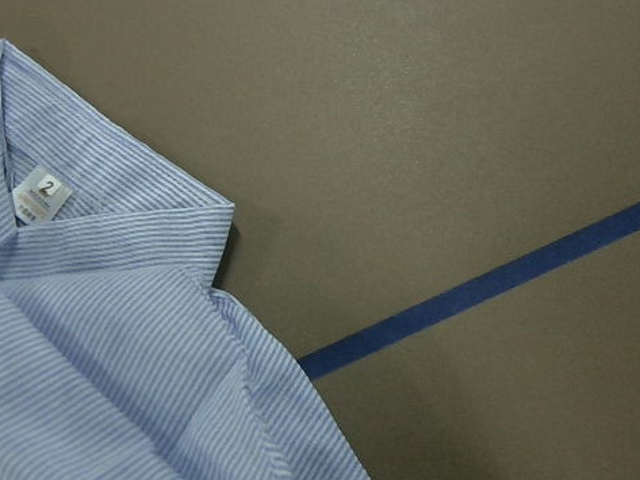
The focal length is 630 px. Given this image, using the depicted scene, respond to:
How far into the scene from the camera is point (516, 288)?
9.70 inches

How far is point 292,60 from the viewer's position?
295mm

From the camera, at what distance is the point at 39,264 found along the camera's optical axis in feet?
0.917

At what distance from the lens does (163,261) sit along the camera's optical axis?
0.269 metres

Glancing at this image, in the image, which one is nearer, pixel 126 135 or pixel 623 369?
pixel 623 369

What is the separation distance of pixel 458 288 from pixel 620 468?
0.083 metres

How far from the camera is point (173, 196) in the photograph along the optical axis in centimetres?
27.9

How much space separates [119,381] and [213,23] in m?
0.177

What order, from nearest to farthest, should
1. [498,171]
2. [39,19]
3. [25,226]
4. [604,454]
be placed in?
[604,454], [498,171], [25,226], [39,19]

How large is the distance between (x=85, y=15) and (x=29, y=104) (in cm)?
5.7

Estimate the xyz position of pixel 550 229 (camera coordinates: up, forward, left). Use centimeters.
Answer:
(0.4, 25.2, -9.3)

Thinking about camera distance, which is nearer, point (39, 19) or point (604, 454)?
point (604, 454)

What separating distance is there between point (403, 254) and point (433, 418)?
64 mm

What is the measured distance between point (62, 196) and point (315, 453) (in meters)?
0.163

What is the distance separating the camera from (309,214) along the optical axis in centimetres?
26.9

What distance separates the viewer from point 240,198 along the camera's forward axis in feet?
0.909

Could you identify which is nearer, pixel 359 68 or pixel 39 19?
pixel 359 68

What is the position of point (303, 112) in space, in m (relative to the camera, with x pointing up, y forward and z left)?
(0.059, 0.285, 0.007)

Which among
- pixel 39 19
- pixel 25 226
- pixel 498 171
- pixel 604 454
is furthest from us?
pixel 39 19

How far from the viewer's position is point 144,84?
304 mm

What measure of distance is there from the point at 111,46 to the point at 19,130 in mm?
61

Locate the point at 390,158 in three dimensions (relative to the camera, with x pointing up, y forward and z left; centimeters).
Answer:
(3.6, 27.2, -3.1)

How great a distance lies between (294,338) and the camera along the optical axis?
25.3cm
